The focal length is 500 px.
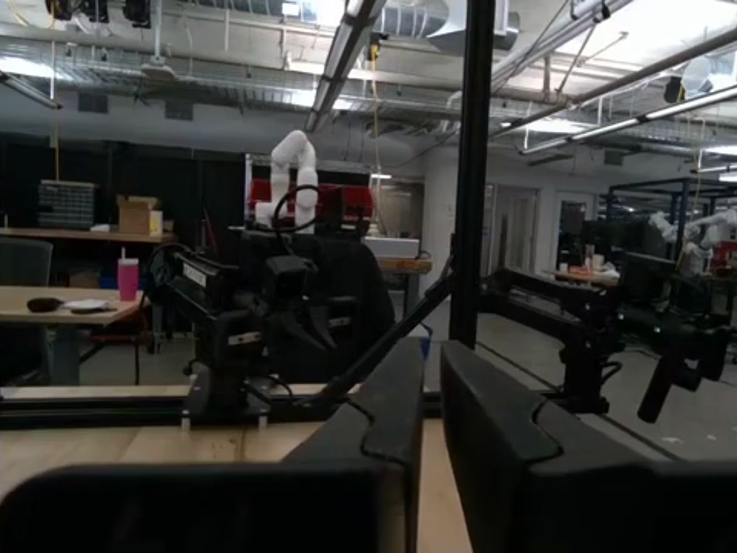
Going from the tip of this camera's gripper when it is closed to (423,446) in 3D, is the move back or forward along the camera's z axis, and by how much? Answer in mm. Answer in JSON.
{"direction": "forward", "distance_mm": 579}

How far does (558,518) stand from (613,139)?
5.538 metres

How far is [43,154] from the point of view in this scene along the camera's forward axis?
4.175m

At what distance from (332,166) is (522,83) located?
1.977m

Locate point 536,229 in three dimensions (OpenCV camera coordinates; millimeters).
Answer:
(1709, -474, 4981)

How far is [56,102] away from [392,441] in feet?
18.516

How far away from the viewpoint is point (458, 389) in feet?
0.290

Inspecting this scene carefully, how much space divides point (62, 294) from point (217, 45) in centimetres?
286.2

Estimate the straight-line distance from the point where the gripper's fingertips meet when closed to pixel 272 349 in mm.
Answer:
502

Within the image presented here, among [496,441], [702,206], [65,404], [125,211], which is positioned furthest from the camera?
[702,206]

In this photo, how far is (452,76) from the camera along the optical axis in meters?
4.595

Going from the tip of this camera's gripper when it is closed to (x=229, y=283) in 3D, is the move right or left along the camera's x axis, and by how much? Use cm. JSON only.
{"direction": "left", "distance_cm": 20.2}

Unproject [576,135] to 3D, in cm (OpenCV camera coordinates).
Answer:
(205.6, -138.6, 482.0)

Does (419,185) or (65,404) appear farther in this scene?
(419,185)

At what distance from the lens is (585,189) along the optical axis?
16.303 ft

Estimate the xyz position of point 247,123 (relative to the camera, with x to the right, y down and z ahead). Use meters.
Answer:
(-1.185, -1.509, 4.962)

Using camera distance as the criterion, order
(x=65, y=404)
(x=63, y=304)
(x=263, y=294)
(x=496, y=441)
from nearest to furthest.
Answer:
1. (x=496, y=441)
2. (x=263, y=294)
3. (x=65, y=404)
4. (x=63, y=304)

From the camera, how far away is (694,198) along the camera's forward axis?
4788mm

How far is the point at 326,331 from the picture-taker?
604 mm

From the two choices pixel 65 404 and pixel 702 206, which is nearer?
pixel 65 404

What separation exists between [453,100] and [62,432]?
4837mm

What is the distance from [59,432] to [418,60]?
4.559 metres

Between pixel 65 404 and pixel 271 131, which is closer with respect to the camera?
pixel 65 404

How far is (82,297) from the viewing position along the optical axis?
87.03 inches

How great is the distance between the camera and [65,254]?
3772 mm

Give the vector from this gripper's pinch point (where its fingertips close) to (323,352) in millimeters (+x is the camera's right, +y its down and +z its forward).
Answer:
(-66, 67, 463)

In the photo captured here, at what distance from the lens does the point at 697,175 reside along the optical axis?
4.723 meters
